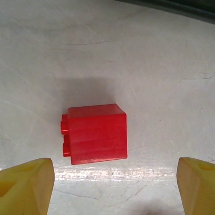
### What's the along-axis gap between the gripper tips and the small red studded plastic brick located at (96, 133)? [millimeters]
37

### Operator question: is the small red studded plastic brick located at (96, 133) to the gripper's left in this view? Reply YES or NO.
YES.

